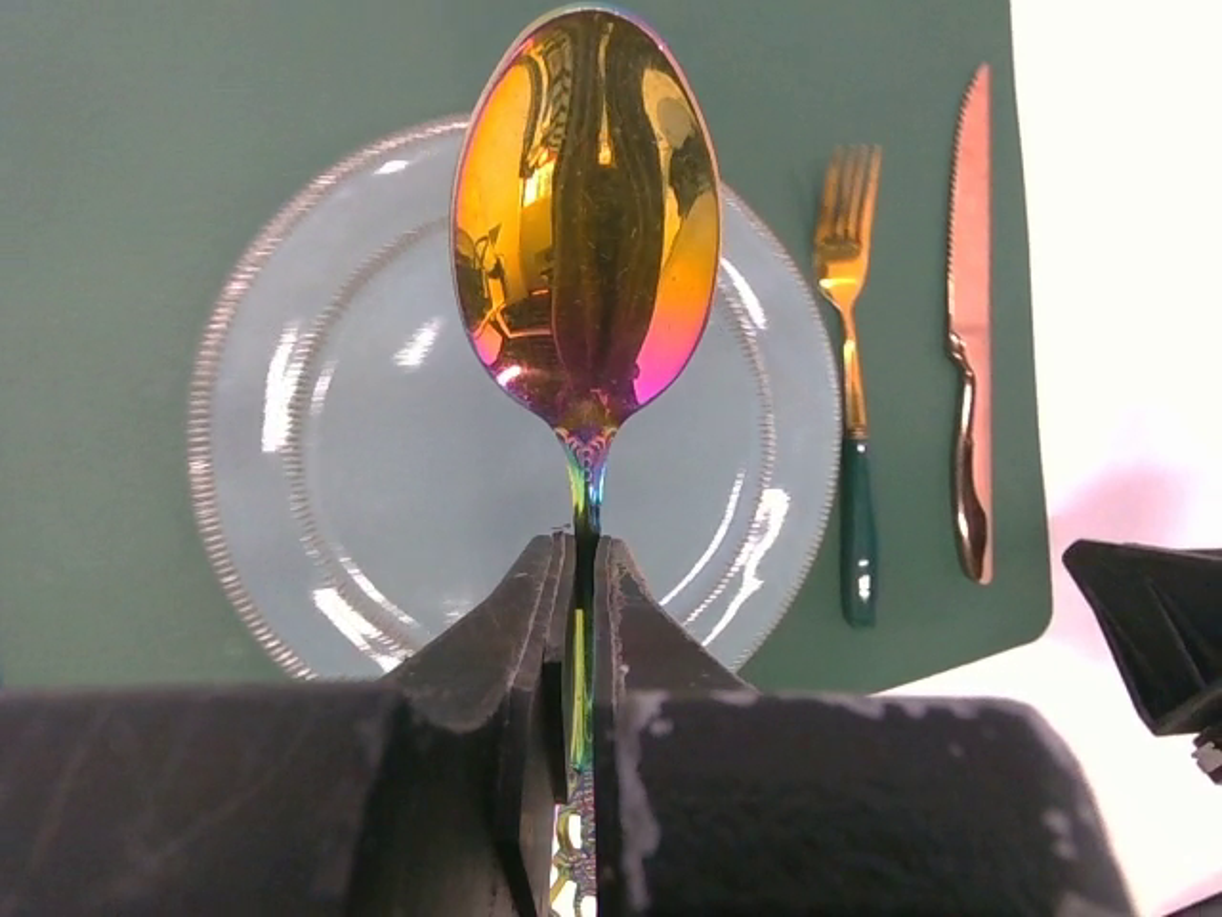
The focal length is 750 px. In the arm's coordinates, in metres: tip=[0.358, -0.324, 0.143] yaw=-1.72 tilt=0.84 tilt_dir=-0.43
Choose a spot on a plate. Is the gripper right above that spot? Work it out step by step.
Plate: pixel (371, 482)
Spot straight below the gripper: (512, 481)
Error right in the image ≈ -0.048 m
Error up in the image ≈ 0.001 m
Image right, in the arm's axes = (cos(yaw), sin(yaw)) = (cos(-1.72), sin(-1.72)) = (-0.149, -0.989)
Image up, in the arm's axes = (-sin(yaw), cos(yaw)) = (0.989, -0.149)
Move = error right * image right + error up * image up = -0.048 * (-0.149, -0.989) + 0.001 * (0.989, -0.149) = (0.008, 0.047) m
Target = tip + move = (0.358, -0.324) + (0.008, 0.047) = (0.366, -0.277) m
Distance to move = sqrt(0.008^2 + 0.047^2) = 0.048 m
Lined up (within 0.02 m)? 0.048 >= 0.02, so no
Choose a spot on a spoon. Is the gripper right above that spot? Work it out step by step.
Spoon: pixel (587, 191)
Spot straight below the gripper: (512, 481)
Error right in the image ≈ -0.008 m (measured parallel to the ground, though from here the point appears right of the landing spot)
Error up in the image ≈ 0.061 m
Image right, in the arm's axes = (cos(yaw), sin(yaw)) = (cos(-1.72), sin(-1.72)) = (-0.149, -0.989)
Image up, in the arm's axes = (-sin(yaw), cos(yaw)) = (0.989, -0.149)
Move = error right * image right + error up * image up = -0.008 * (-0.149, -0.989) + 0.061 * (0.989, -0.149) = (0.062, -0.001) m
Target = tip + move = (0.358, -0.324) + (0.062, -0.001) = (0.420, -0.325) m
Distance to move = sqrt(0.062^2 + (-0.001)^2) = 0.062 m
Lined up (within 0.02 m)? 0.062 >= 0.02, so no
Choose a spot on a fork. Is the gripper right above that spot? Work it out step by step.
Fork: pixel (850, 182)
Spot straight below the gripper: (512, 481)
Error right in the image ≈ 0.134 m
Error up in the image ≈ 0.114 m
Image right, in the arm's axes = (cos(yaw), sin(yaw)) = (cos(-1.72), sin(-1.72)) = (-0.149, -0.989)
Image up, in the arm's axes = (-sin(yaw), cos(yaw)) = (0.989, -0.149)
Move = error right * image right + error up * image up = 0.134 * (-0.149, -0.989) + 0.114 * (0.989, -0.149) = (0.093, -0.150) m
Target = tip + move = (0.358, -0.324) + (0.093, -0.150) = (0.451, -0.474) m
Distance to move = sqrt(0.093^2 + (-0.150)^2) = 0.176 m
Lined up (within 0.02 m)? 0.176 >= 0.02, so no
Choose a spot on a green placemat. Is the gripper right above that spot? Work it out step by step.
Green placemat: pixel (163, 125)
Spot straight below the gripper: (512, 481)
Error right in the image ≈ -0.106 m
Error up in the image ≈ 0.113 m
Image right, in the arm's axes = (cos(yaw), sin(yaw)) = (cos(-1.72), sin(-1.72)) = (-0.149, -0.989)
Image up, in the arm's axes = (-sin(yaw), cos(yaw)) = (0.989, -0.149)
Move = error right * image right + error up * image up = -0.106 * (-0.149, -0.989) + 0.113 * (0.989, -0.149) = (0.128, 0.088) m
Target = tip + move = (0.358, -0.324) + (0.128, 0.088) = (0.486, -0.236) m
Distance to move = sqrt(0.128^2 + 0.088^2) = 0.155 m
Lined up (within 0.02 m)? 0.155 >= 0.02, so no
